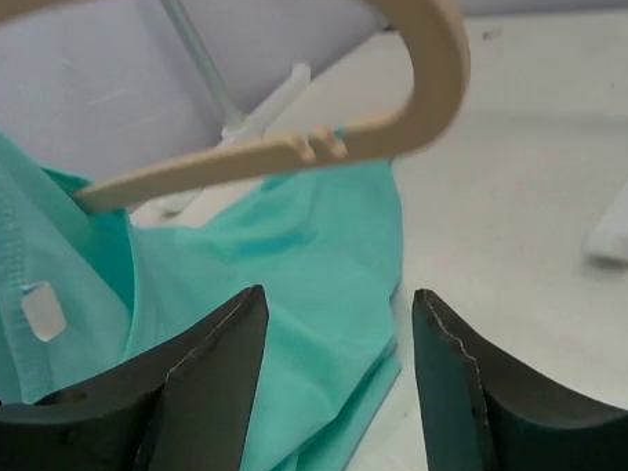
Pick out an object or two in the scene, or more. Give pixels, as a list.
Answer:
- hanger [436,35]

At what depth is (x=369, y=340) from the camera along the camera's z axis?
357 mm

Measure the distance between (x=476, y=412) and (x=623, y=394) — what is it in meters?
0.255

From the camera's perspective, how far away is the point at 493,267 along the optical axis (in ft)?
1.262

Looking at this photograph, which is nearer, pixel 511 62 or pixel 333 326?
pixel 333 326

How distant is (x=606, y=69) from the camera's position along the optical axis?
50.5 cm

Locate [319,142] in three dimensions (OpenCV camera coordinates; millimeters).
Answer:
(3, -37, 218)

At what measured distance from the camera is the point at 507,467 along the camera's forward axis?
5.9 cm

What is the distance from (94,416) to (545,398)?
61mm

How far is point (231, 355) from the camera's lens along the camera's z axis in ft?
0.376

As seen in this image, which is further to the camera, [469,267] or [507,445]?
[469,267]

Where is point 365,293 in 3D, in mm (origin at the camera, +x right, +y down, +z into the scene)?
(38, 43, 396)

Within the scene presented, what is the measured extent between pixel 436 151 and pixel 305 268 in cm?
19.4

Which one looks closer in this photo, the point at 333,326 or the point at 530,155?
the point at 333,326

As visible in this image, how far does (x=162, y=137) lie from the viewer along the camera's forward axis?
83.5 centimetres

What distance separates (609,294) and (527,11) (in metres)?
0.491

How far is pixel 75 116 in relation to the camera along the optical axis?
2.499ft

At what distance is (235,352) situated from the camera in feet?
0.390
